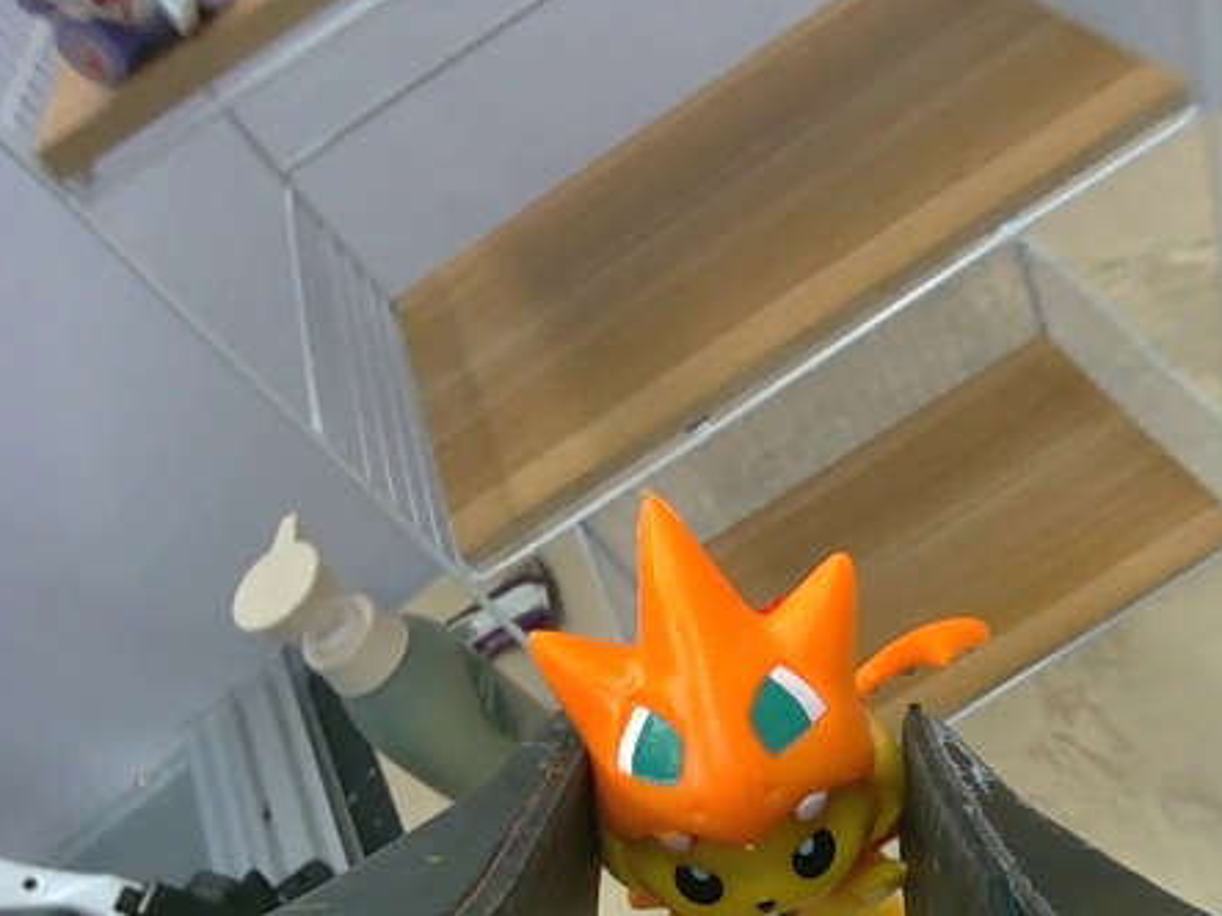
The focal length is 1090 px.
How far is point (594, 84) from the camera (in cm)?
66.7
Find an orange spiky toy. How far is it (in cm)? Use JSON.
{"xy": [746, 760], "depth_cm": 11.8}
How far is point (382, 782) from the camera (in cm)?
70.4
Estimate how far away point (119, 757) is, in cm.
77.4
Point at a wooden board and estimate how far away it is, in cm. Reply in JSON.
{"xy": [897, 125], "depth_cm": 40.6}
